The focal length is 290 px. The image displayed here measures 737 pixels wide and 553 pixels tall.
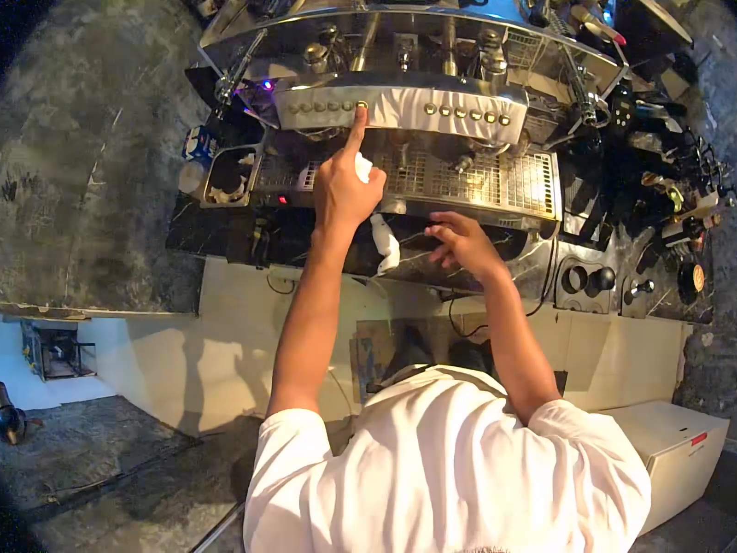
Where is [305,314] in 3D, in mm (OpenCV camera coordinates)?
(-84, 50, 368)

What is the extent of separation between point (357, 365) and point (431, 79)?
57.41 inches

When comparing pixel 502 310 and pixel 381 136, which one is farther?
pixel 381 136

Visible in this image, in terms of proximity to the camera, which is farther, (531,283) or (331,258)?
(531,283)

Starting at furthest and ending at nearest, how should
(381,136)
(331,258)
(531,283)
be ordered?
(531,283), (381,136), (331,258)

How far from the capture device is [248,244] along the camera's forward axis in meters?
0.750

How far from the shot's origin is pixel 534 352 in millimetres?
370

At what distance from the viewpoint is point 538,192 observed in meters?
0.515

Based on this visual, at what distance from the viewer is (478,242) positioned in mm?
401

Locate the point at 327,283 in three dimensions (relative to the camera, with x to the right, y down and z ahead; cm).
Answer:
(-5.4, 1.0, 37.0)

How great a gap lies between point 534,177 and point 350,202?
17.01 inches

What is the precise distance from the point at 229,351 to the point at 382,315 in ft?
3.219

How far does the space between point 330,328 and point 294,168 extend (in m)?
0.390

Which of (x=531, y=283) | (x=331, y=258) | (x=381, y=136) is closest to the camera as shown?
(x=331, y=258)

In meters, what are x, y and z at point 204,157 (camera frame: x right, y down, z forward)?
(-0.476, -0.339, 0.663)

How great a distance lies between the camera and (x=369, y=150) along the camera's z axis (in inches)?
22.34

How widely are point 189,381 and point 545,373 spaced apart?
2302 millimetres

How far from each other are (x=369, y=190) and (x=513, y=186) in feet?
1.143

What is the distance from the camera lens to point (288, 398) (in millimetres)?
374

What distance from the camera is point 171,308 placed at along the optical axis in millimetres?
1523

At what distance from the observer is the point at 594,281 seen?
0.601m

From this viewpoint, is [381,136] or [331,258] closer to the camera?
[331,258]

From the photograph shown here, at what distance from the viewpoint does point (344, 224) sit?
0.367 meters
